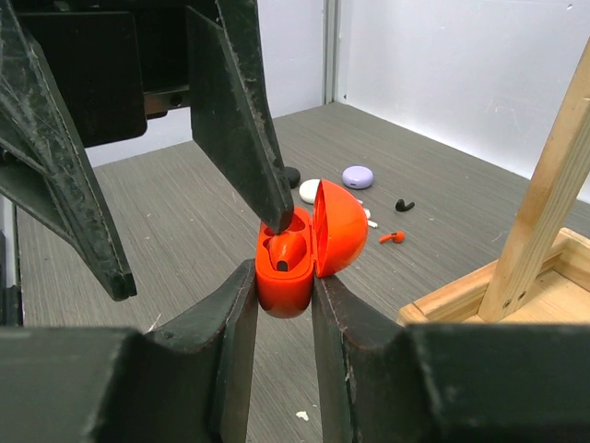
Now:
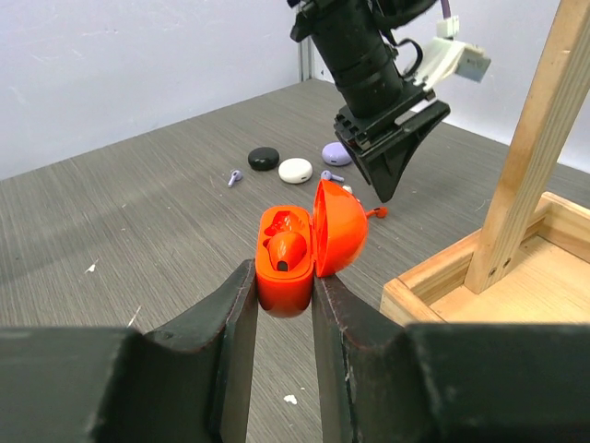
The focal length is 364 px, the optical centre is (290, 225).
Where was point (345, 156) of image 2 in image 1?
[364, 180]
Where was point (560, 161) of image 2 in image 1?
[579, 198]
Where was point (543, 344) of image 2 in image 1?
on the gripper
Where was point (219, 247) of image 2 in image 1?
[239, 261]
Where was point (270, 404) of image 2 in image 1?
[282, 419]
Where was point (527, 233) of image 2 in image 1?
[543, 267]
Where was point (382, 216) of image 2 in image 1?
[398, 241]
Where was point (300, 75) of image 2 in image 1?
[324, 98]
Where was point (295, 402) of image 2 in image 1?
[307, 419]
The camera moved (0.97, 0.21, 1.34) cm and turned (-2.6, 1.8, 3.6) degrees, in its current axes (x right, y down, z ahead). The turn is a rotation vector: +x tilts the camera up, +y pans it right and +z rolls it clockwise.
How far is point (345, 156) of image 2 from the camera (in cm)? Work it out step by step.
Match in image 1: (364, 180)
Lens distortion: small
Without the rotation = (364, 180) rotated by (2.6, -1.8, -3.6) degrees = (349, 159)
Parallax in x = 349 − 345 = 4 px, too small to triangulate
Depth ≈ 54.0 cm
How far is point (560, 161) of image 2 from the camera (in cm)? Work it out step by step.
Match in image 1: (579, 198)
Lens distortion: small
Without the rotation = (579, 198) rotated by (2.6, -1.8, -3.6) degrees = (560, 165)
Parallax in y = 165 − 161 = 4 px, too small to triangulate
Depth ≈ 53.5 cm
